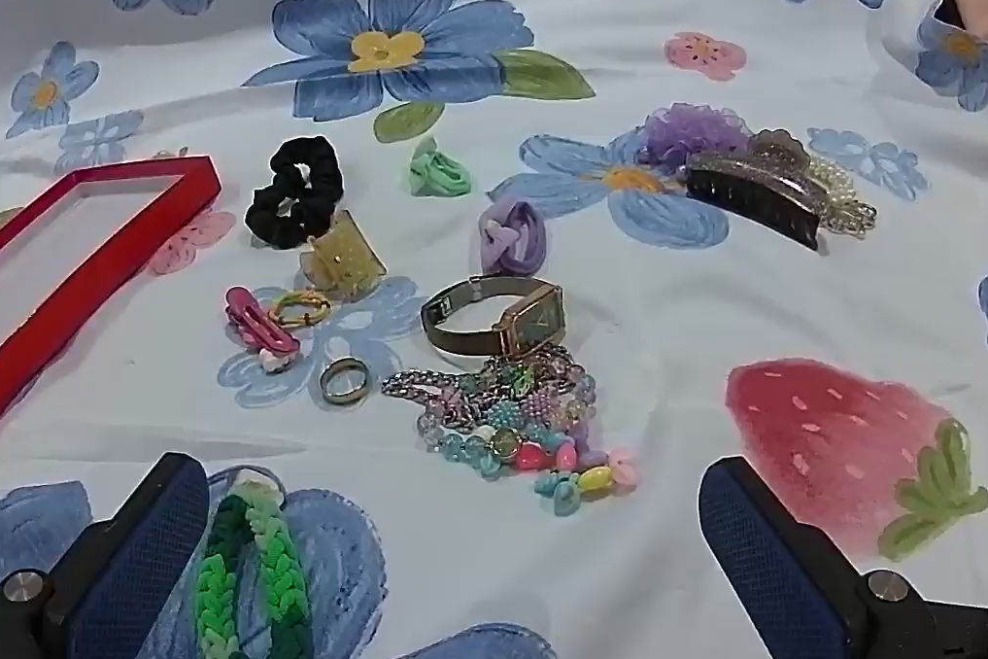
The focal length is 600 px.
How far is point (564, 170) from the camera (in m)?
0.39
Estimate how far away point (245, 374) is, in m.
0.28
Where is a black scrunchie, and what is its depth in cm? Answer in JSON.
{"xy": [293, 210], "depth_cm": 35.8}
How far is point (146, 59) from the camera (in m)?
0.59
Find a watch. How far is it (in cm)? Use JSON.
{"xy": [531, 324], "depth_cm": 26.2}
